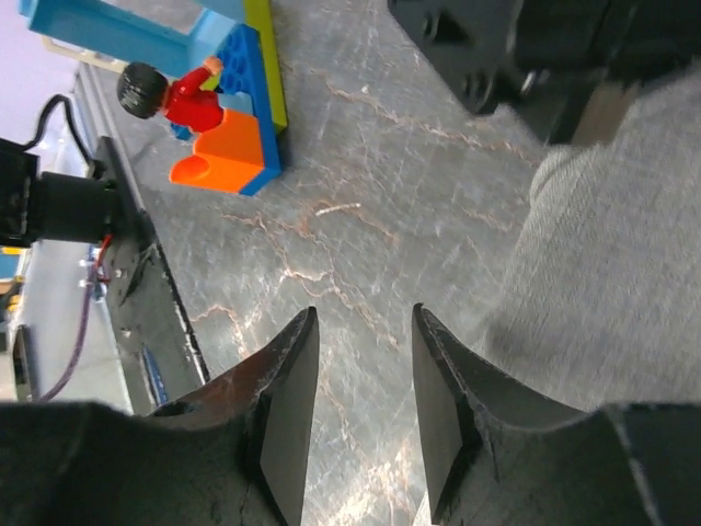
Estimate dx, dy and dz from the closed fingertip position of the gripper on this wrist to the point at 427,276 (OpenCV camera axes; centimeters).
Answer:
(2.7, -1.2, 4.3)

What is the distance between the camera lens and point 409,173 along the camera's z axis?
8.02 inches

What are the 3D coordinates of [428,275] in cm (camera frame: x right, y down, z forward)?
(3.2, 0.5, 19.2)

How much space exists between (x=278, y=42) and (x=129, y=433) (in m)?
0.291

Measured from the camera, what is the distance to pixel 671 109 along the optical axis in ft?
0.430

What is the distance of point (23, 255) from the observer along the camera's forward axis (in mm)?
860

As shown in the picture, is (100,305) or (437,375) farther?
(100,305)

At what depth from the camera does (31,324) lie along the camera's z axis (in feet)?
2.465

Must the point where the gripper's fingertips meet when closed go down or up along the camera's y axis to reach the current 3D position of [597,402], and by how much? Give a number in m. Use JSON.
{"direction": "down", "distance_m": 0.025}

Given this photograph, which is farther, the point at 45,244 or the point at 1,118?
the point at 45,244

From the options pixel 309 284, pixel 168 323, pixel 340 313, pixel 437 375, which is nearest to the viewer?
pixel 437 375

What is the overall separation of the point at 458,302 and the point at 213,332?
0.652 feet

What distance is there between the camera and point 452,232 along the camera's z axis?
0.185 metres

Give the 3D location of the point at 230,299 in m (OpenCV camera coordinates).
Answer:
(-0.077, 0.024, 0.310)

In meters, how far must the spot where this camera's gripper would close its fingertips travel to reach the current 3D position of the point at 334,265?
0.089

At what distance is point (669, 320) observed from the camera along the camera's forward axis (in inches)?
5.02

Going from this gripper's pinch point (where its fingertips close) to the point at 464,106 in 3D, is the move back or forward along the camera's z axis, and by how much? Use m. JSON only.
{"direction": "back", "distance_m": 0.071}

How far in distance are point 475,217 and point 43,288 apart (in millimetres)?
734

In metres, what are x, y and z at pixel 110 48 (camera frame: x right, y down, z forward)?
(-0.143, -0.128, 0.287)

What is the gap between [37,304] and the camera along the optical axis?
729 mm

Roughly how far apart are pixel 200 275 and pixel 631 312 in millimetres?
281

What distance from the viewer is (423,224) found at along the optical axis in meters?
0.196

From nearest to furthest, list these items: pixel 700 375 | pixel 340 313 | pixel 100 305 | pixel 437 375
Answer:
1. pixel 437 375
2. pixel 700 375
3. pixel 340 313
4. pixel 100 305

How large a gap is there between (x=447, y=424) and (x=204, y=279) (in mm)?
285

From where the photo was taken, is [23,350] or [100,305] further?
[23,350]

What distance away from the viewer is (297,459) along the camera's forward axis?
0.334ft

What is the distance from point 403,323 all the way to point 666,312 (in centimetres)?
9.8
